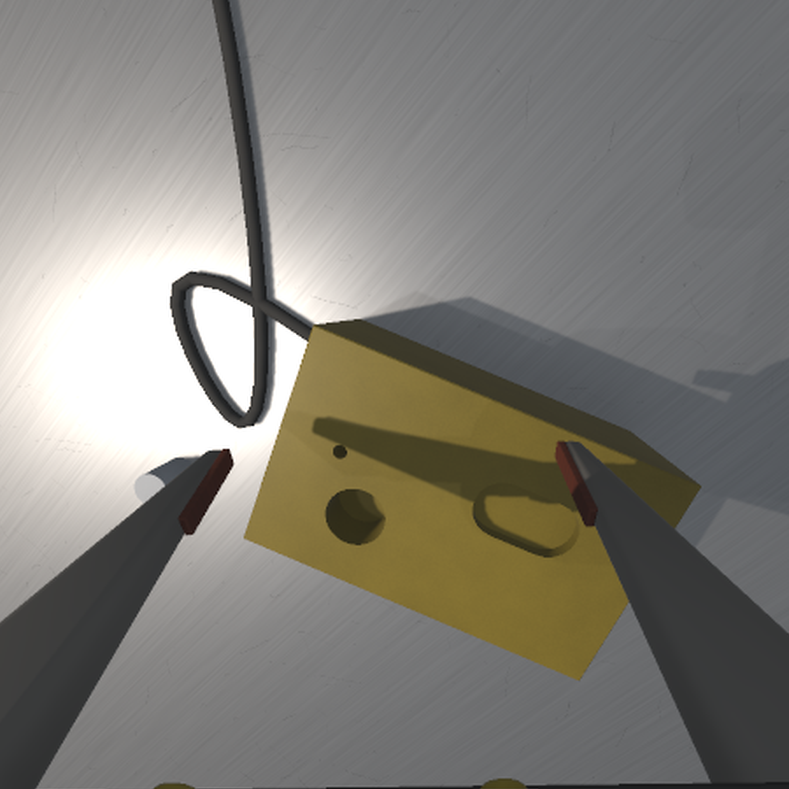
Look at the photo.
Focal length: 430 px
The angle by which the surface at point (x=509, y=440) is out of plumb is 90 degrees.
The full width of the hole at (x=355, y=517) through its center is 2.3 cm.
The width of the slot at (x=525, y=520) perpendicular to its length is 2.1 cm.
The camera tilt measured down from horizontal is 75 degrees.
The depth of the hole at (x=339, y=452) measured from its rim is 1.0 cm.
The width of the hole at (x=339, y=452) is 0.5 cm.
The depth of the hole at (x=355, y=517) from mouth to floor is 1.8 cm.
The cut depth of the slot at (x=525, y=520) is 0.5 cm.
